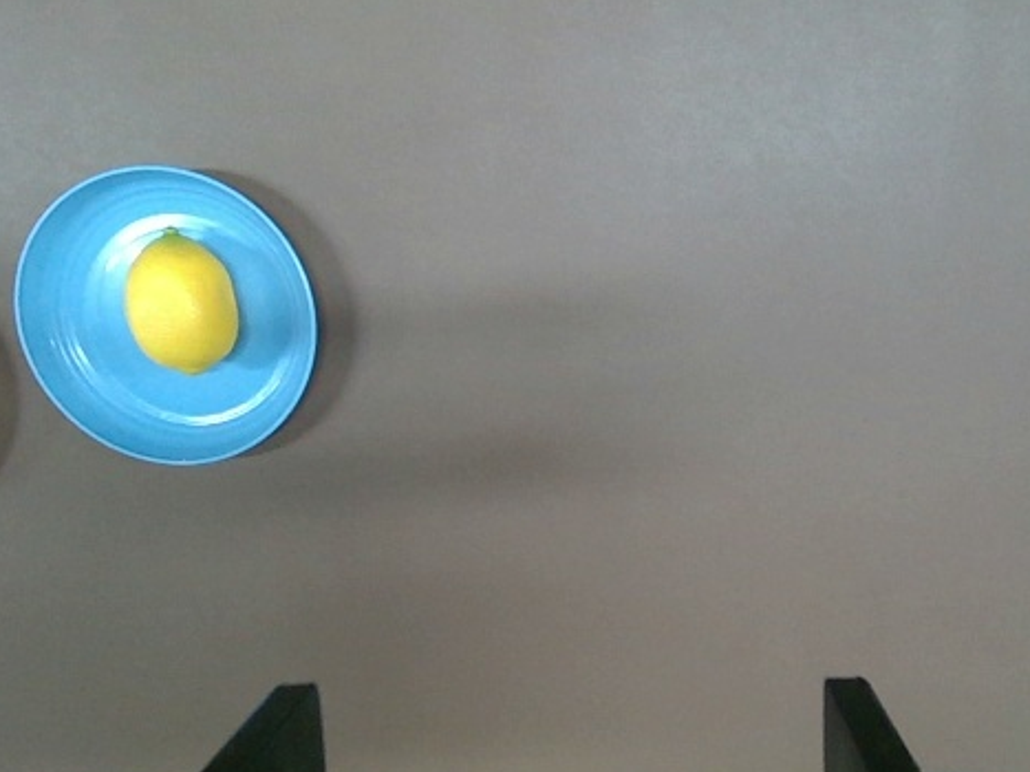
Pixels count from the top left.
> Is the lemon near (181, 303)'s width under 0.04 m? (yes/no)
no
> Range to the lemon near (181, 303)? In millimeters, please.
514 mm
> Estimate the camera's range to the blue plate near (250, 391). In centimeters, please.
57.5 cm
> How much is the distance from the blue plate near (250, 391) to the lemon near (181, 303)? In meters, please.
0.083 m
